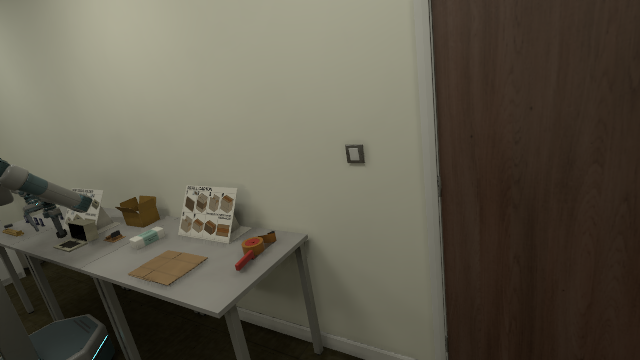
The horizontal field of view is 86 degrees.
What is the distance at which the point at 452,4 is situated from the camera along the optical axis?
117.3 centimetres

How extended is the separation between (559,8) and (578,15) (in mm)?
56

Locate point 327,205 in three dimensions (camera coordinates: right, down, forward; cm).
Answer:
(3.7, 12.7, 172.4)

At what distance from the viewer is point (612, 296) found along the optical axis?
1232mm

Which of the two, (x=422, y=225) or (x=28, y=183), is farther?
(x=28, y=183)

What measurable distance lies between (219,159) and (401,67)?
1.163 m

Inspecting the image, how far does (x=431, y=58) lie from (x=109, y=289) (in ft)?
6.617

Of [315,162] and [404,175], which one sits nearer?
[404,175]

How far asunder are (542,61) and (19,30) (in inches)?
134.76

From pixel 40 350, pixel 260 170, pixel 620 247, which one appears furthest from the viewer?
pixel 40 350

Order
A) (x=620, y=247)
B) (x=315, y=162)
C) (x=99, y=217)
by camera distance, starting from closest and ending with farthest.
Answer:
(x=620, y=247), (x=315, y=162), (x=99, y=217)

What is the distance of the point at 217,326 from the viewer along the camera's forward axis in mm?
2397

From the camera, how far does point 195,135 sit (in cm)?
203.4

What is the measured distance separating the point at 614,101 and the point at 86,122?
3055 mm

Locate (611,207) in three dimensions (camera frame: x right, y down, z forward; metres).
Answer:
(0.963, 0.091, 1.144)

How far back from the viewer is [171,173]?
2.275m

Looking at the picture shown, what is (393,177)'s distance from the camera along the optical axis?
58.87 inches

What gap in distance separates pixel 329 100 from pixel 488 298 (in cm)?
108.7

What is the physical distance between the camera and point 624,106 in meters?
1.042

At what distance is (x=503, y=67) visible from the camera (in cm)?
116.2

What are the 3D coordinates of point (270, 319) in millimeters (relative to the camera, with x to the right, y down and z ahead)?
(-322, 907, 2253)

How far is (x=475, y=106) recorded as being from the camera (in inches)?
48.98

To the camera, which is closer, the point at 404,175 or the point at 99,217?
the point at 404,175
